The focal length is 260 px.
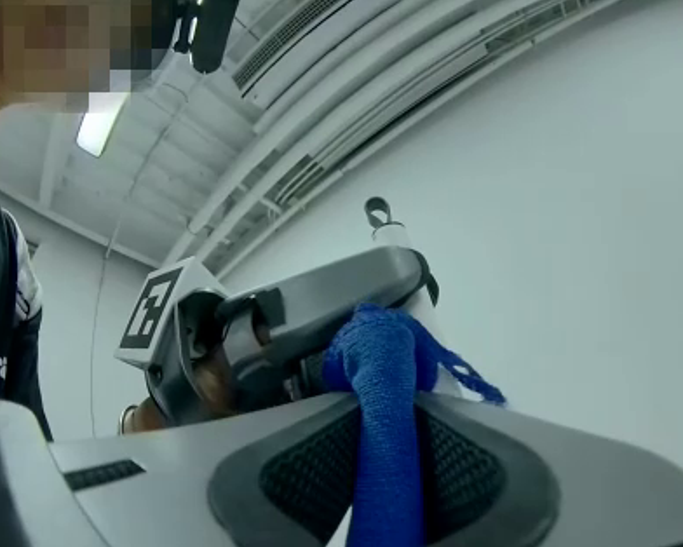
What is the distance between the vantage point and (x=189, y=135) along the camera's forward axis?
1633 millimetres

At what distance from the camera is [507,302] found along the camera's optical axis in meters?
0.777

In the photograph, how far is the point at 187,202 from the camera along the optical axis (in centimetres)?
208.0

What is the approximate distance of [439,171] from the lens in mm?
1184

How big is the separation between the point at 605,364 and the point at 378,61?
1.656 m

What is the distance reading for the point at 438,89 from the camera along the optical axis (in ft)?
4.289

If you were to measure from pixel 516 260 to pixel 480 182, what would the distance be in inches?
16.57

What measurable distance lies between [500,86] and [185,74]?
1873mm

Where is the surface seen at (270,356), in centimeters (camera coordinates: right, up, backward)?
(-3.7, -4.2, -13.3)

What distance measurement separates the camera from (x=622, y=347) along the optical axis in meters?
0.478

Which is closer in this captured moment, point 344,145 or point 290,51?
point 290,51

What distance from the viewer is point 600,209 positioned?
2.057 ft

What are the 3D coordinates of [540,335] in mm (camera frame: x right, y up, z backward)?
(614, -203, -665)

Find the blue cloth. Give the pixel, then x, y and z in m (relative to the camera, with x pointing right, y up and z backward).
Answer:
(373, 371), at (0.012, -0.038, -0.097)

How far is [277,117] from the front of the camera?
1.368 metres

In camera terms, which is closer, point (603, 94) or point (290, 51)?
point (603, 94)

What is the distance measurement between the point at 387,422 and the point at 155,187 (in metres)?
2.480

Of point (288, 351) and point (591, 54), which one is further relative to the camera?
point (591, 54)
